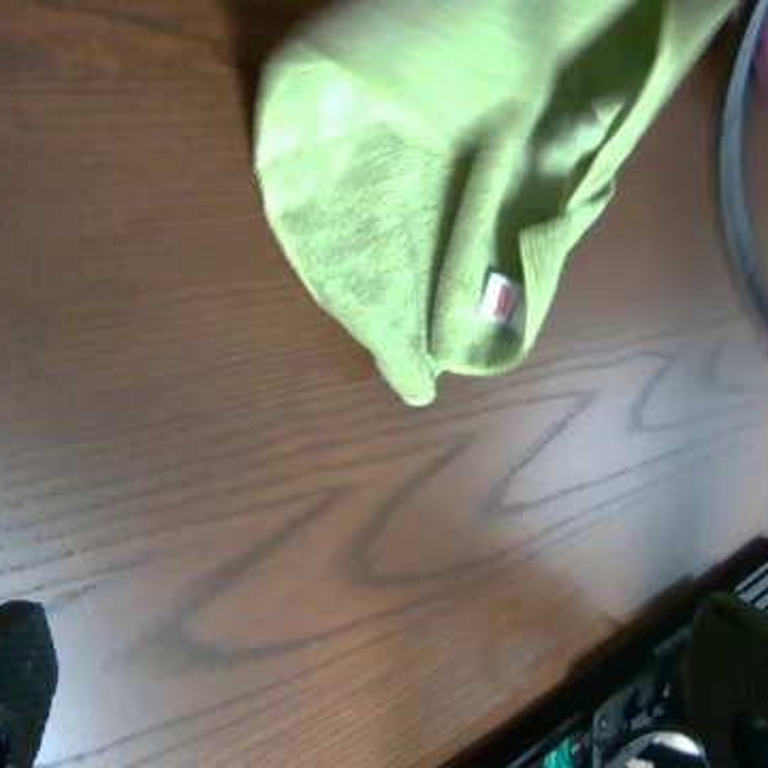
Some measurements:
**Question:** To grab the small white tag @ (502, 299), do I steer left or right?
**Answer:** Right, judging by the image.

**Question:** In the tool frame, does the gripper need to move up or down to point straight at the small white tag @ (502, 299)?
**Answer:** Go down.

